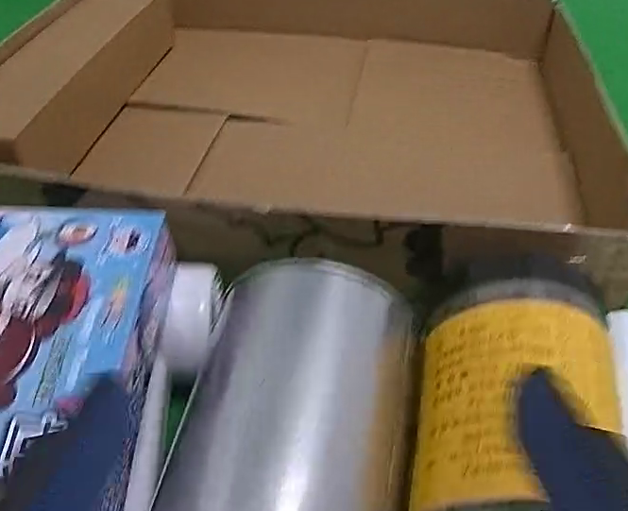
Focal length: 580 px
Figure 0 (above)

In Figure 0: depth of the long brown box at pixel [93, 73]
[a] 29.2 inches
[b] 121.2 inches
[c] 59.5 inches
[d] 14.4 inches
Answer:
d
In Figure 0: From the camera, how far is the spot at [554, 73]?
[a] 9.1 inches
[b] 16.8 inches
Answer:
b
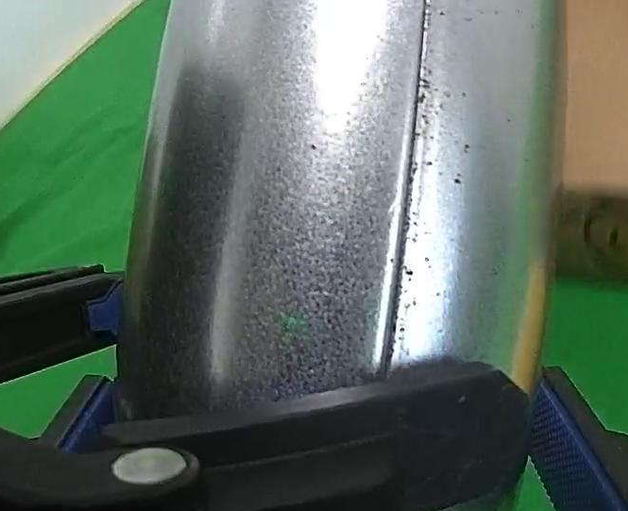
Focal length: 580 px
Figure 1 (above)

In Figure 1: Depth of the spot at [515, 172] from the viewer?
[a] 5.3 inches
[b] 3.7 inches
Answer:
b
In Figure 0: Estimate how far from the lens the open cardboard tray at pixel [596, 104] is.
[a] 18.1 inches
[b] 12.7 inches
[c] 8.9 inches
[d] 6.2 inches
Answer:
b
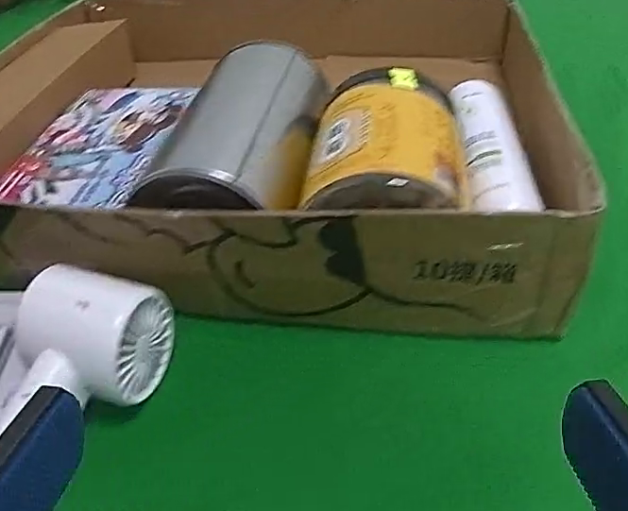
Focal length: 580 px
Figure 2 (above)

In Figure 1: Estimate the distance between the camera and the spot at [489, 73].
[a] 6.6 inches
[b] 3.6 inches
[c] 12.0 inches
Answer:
b
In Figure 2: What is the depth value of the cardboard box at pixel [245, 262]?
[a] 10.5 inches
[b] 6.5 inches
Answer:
a
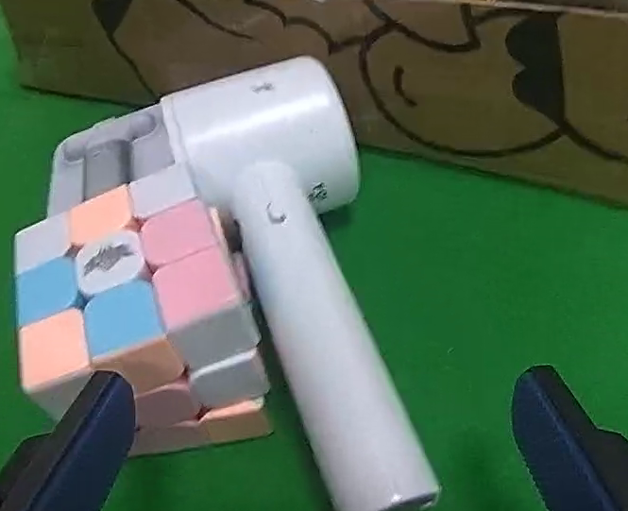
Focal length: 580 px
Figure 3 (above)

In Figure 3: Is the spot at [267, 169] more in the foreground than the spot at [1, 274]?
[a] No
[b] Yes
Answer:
b
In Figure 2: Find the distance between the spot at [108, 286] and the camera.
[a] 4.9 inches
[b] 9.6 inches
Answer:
b
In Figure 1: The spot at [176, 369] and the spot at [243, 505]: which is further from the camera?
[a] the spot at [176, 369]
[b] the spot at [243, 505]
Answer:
a
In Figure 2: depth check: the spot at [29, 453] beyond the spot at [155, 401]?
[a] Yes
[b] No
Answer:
b
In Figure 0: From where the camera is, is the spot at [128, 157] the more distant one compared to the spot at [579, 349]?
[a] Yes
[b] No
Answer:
a
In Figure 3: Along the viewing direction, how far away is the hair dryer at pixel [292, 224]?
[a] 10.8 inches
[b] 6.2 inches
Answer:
b
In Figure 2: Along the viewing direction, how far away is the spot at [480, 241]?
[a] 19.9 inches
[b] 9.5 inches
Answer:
b
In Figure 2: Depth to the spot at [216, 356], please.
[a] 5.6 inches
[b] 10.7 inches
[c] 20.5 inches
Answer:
b
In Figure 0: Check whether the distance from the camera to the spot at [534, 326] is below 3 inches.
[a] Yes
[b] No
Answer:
b
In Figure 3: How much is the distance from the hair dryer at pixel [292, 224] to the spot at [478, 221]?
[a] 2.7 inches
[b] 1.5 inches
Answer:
a
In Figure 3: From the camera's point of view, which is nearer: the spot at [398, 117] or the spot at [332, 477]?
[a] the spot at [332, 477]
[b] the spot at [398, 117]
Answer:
a
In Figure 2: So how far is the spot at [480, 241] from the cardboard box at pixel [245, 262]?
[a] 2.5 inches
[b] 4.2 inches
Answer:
b
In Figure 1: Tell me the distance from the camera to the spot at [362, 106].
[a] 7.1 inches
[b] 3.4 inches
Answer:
b
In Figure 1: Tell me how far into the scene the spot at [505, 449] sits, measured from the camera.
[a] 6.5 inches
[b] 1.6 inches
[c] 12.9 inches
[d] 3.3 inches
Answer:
d
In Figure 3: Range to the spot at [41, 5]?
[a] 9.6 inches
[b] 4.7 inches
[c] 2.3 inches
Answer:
a
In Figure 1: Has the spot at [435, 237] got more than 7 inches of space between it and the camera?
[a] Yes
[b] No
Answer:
b
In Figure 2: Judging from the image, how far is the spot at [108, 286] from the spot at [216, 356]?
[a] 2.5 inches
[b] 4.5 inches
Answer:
a
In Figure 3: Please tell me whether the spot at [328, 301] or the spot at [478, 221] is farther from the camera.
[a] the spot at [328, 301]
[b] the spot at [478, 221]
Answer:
b
